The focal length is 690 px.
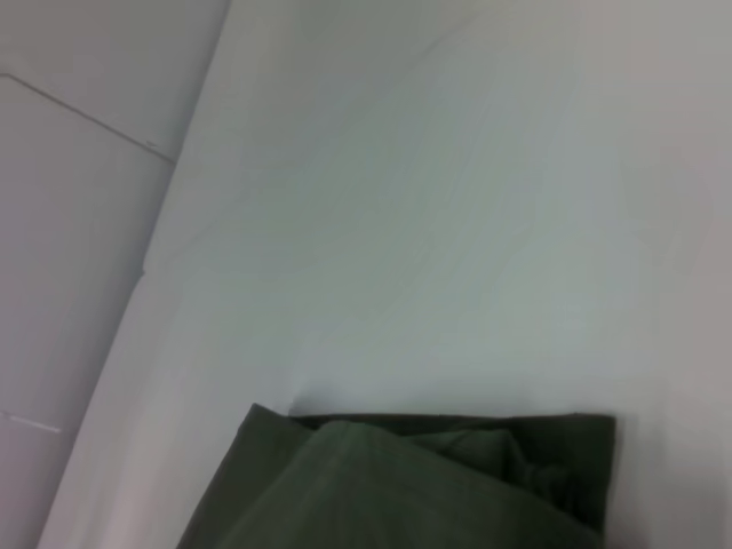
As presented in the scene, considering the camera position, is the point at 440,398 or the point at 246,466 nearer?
the point at 440,398

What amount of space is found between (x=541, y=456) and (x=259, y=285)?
0.336 metres

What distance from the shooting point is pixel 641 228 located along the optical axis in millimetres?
253

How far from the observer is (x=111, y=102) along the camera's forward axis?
95.6 centimetres

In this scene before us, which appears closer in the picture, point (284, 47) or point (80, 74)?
point (284, 47)

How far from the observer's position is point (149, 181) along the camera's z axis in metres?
0.968

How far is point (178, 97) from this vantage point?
102.0cm

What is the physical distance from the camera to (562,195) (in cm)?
29.5

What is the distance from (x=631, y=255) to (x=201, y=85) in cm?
91.6

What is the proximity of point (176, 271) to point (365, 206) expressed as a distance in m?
0.365

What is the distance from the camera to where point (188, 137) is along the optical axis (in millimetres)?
964

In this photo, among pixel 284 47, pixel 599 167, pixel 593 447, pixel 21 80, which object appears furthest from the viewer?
pixel 21 80

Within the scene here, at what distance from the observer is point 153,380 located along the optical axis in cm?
65.1

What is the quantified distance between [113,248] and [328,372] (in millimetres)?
623

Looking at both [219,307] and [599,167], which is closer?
[599,167]

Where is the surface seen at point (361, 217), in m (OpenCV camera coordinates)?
(-0.007, -0.038, 0.437)

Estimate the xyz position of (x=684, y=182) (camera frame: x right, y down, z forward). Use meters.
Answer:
(0.110, -0.034, 0.246)

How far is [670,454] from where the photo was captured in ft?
0.676

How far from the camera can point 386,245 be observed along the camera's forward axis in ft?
1.303

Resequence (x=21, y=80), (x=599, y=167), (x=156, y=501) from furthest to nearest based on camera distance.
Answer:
(x=21, y=80) → (x=156, y=501) → (x=599, y=167)

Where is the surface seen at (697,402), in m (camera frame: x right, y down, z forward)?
(0.096, 0.037, 0.207)

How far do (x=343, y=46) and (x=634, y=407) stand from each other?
1.486 ft

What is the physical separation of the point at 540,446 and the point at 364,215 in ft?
0.753
